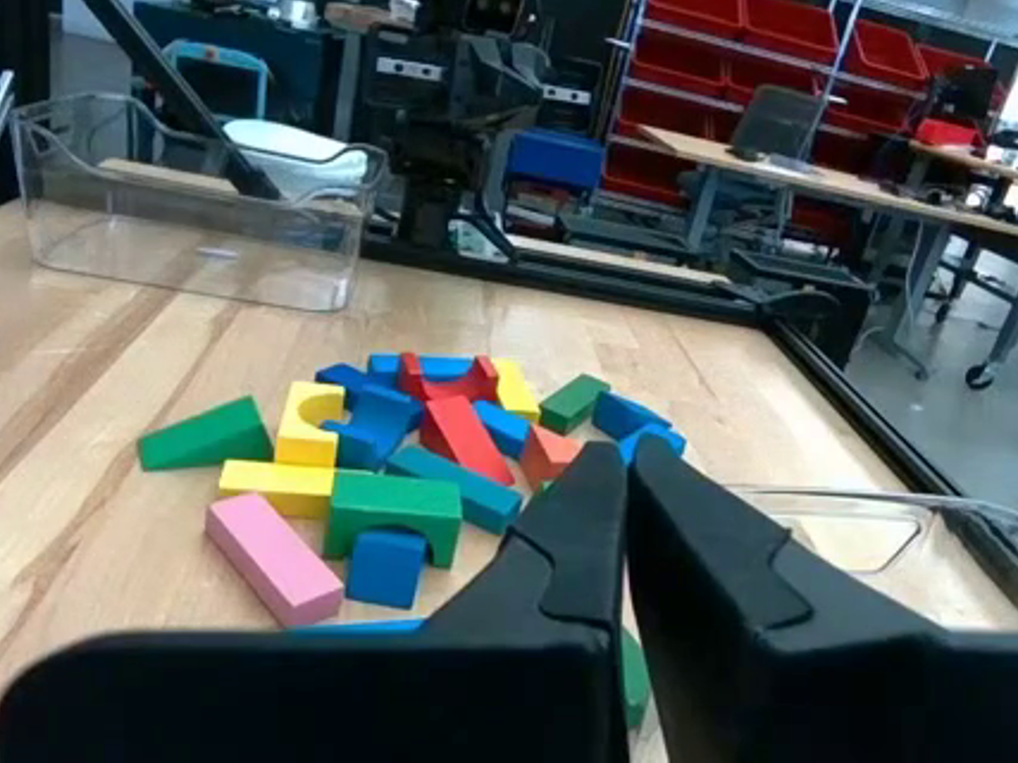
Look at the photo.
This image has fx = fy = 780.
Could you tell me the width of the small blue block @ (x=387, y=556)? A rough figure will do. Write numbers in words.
Three centimetres.

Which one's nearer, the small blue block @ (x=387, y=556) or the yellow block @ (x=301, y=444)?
The small blue block.

